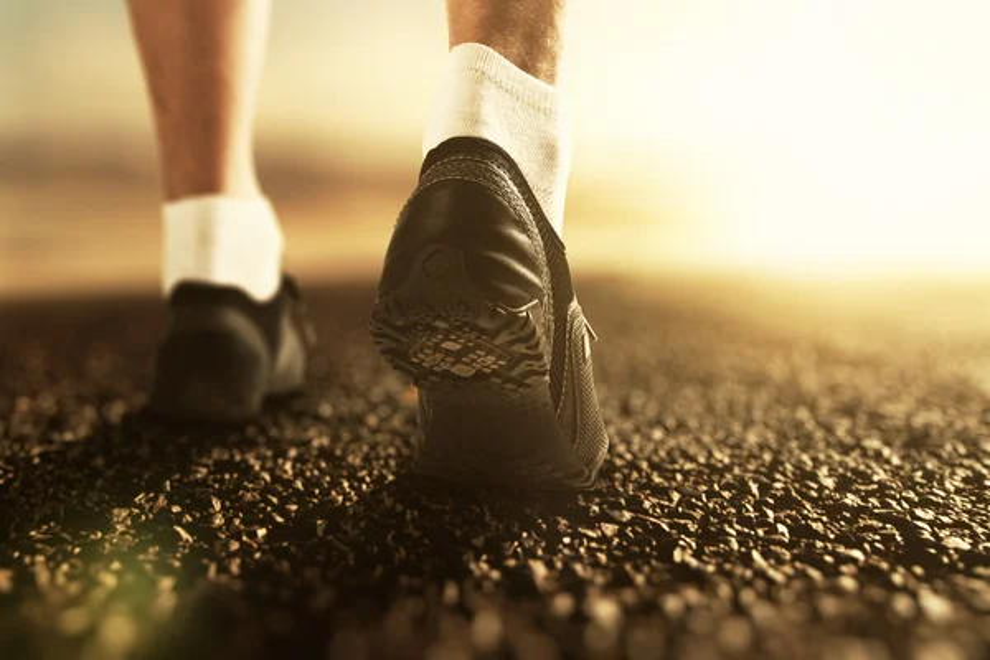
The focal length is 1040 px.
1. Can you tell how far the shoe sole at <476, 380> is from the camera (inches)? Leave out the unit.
21.3
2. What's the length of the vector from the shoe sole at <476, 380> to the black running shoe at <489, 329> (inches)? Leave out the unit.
1.5
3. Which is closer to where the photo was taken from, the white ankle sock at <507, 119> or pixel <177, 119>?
white ankle sock at <507, 119>
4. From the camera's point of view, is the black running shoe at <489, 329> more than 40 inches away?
nope
